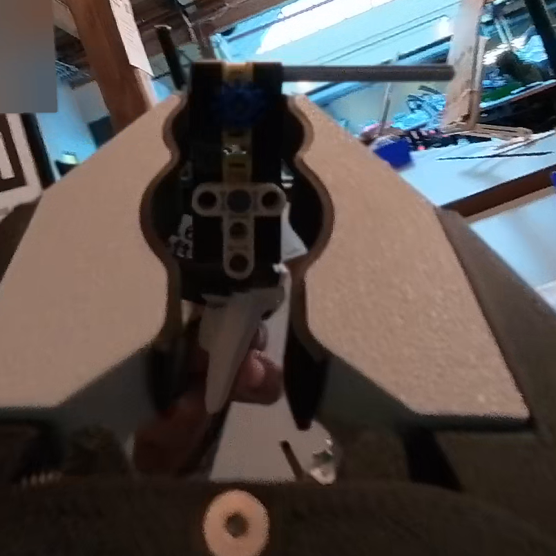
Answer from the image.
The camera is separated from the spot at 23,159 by 0.853 m.
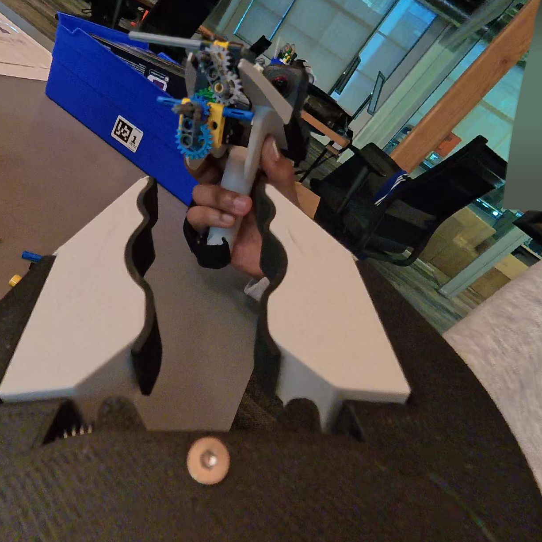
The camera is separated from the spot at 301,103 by 0.331 m.
